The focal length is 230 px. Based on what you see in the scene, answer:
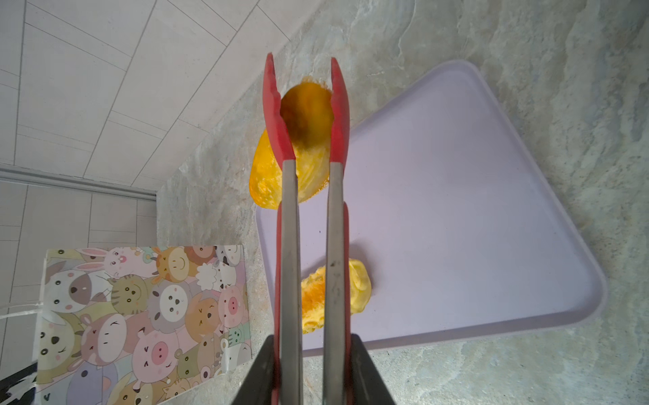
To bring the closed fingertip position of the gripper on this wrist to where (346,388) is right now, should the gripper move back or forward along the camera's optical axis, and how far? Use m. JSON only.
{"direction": "back", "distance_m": 0.022}

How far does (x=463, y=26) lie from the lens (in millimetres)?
262

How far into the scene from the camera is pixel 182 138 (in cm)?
65.6

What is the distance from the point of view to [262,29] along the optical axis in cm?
44.9

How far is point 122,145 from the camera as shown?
63.4 centimetres

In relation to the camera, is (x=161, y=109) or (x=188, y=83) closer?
(x=188, y=83)

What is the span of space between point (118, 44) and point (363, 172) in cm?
50.4

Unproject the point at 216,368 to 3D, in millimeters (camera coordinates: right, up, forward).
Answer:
(-158, -230, 377)

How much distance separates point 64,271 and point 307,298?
0.300 meters

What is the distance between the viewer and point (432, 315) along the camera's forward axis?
250 mm

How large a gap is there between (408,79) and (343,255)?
0.299m

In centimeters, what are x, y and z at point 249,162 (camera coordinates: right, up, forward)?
(-13.8, 11.5, 49.6)

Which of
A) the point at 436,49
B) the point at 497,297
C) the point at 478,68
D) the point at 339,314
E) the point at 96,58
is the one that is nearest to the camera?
the point at 339,314

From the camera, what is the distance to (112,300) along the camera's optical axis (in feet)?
0.977

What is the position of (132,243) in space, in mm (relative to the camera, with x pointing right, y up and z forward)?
(-622, -76, 788)

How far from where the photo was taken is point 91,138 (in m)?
0.588

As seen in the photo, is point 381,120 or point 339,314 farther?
point 381,120

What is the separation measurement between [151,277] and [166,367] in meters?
0.121

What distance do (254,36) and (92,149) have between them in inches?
21.04

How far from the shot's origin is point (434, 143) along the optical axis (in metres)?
0.266

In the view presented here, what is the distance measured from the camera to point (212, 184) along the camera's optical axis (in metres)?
0.587

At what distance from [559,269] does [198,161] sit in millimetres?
728

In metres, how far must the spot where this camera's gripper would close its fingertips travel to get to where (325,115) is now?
0.114

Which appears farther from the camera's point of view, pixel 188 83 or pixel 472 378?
pixel 188 83

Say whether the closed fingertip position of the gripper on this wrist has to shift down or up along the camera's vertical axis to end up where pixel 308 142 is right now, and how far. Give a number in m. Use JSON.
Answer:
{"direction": "up", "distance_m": 0.093}

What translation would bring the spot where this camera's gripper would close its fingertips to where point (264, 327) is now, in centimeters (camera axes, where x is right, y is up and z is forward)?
(-8.7, -13.6, 32.4)

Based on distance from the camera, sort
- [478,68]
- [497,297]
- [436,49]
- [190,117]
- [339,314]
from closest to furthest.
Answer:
1. [339,314]
2. [497,297]
3. [478,68]
4. [436,49]
5. [190,117]
